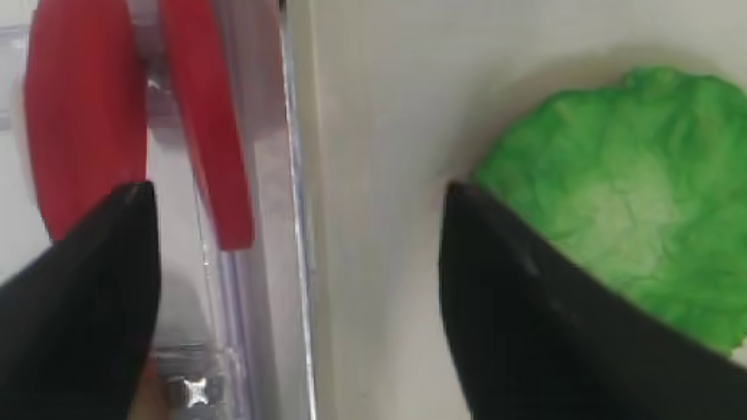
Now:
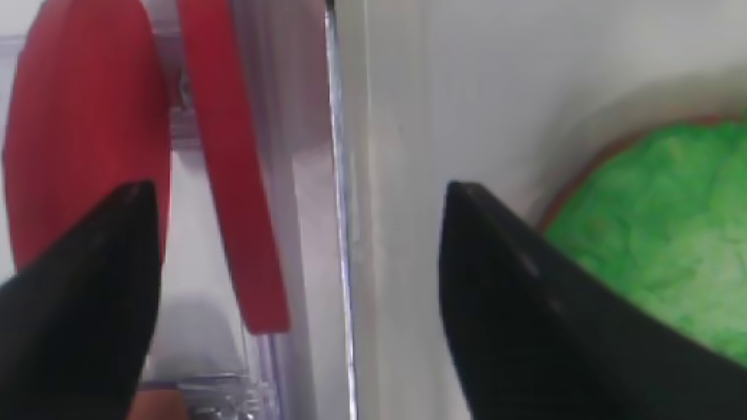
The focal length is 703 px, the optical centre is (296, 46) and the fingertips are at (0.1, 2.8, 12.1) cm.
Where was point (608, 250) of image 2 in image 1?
[520, 203]
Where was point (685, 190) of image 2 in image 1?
[578, 148]
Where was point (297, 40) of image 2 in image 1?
[255, 32]
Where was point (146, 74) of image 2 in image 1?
[127, 57]
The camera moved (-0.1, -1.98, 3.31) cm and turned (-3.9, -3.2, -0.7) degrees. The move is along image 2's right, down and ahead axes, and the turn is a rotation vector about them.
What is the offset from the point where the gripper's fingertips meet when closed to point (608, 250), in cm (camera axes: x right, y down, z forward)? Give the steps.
Match in image 1: (520, 203)
Lens distortion: small
Corrected for the turn = (520, 203) rotated by (3.9, 3.2, 0.7) degrees = (559, 159)
Disparity in y = 159 - 250 = -91 px
Pixels from centre = 159 - 46 = 113 px
Depth = (focal length * move down - pixels from centre * move ahead) / disparity = (703 * (-1.98) - 113 * 3.31) / (-91) = (-1391.94 - 374.03) / (-91) = -1765.97 / (-91) = 19.4 cm
Right of the camera = (x - centre x) * depth / focal length = (608 - 296) * 19.4 / 703 = 8.6 cm
Down from the camera = (y - centre y) * depth / focal length = (250 - 46) * 19.4 / 703 = 5.6 cm
From the fingertips = (right, down, depth) - fingertips = (8.6, 5.6, 19.4) - (0.1, 2.8, 12.1) = (8.5, 2.8, 7.3) cm
Between the fingers? no
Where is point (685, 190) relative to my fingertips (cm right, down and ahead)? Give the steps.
Match in image 1: (578, 148)
Lens distortion: small
Corrected for the turn = (578, 148) rotated by (3.9, 3.2, 0.7) degrees = (621, 105)
Disparity in y = 105 - 190 = -85 px
Pixels from centre = 105 - 46 = 59 px
Depth = (focal length * move down - pixels from centre * move ahead) / disparity = (703 * (-1.98) - 59 * 3.31) / (-85) = (-1391.94 - 195.29) / (-85) = -1587.23 / (-85) = 18.7 cm
Right of the camera = (x - centre x) * depth / focal length = (685 - 296) * 18.7 / 703 = 10.3 cm
Down from the camera = (y - centre y) * depth / focal length = (190 - 46) * 18.7 / 703 = 3.8 cm
From the fingertips = (right, down, depth) - fingertips = (10.3, 3.8, 18.7) - (0.1, 2.8, 12.1) = (10.2, 1.0, 6.6) cm
Between the fingers? no
